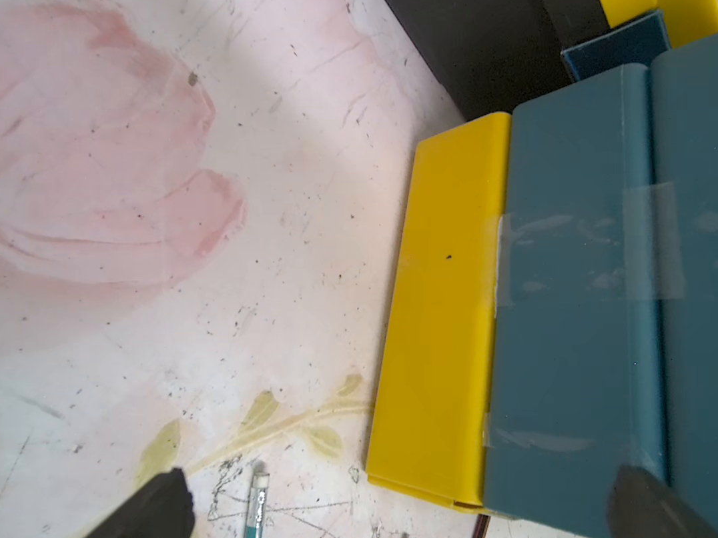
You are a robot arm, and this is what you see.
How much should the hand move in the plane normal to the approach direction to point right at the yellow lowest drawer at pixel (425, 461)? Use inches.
Shift 0.5 inches right and 4.1 inches down.
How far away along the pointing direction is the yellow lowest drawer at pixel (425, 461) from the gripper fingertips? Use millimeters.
Roughly 92 millimeters ahead of the tips.
